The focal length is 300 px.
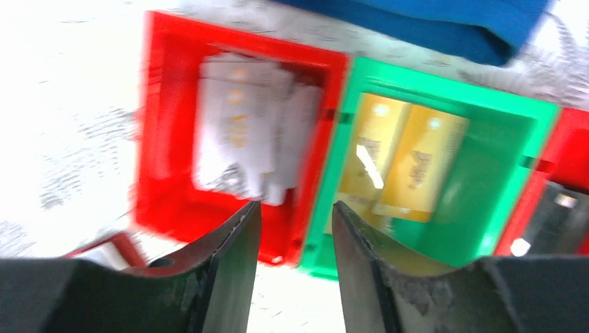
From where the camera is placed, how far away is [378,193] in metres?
0.262

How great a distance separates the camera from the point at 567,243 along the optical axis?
24.7 cm

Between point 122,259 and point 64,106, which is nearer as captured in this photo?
point 64,106

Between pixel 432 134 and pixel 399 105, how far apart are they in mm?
37

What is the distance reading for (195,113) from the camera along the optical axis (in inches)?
9.38

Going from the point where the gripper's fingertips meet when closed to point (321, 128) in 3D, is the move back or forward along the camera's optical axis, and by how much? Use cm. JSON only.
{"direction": "forward", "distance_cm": 3.3}

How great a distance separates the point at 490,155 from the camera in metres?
0.205

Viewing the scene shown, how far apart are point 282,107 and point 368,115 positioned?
71mm

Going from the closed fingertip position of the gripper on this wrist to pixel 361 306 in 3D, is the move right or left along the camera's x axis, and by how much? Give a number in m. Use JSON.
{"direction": "right", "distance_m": 0.018}

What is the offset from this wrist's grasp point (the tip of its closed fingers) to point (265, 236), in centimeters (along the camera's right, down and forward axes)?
(-2.6, 3.8, 10.5)

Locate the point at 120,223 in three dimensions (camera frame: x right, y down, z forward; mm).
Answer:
(-178, 54, 300)

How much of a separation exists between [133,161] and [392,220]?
0.247 meters

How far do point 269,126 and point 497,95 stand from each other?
0.498 ft

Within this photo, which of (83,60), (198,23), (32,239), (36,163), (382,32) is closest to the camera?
(198,23)

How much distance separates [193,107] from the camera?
0.232 meters

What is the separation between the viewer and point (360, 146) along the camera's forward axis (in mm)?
253

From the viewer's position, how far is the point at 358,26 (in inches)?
9.09

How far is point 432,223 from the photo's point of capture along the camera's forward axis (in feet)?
0.863

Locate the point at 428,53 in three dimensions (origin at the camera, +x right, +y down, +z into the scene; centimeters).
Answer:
(10.3, -9.2, 23.5)

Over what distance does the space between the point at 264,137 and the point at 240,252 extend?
149 mm

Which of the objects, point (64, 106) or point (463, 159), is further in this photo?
point (64, 106)

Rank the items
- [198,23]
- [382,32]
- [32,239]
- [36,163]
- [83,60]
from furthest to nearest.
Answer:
[32,239]
[36,163]
[83,60]
[382,32]
[198,23]

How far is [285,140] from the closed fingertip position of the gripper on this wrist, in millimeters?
102

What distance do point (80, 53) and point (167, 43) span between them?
134 mm

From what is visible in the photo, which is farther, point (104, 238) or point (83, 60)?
point (104, 238)

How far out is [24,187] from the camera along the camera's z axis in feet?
0.967

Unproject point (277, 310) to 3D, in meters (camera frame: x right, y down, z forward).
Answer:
(-0.021, 0.149, 0.317)
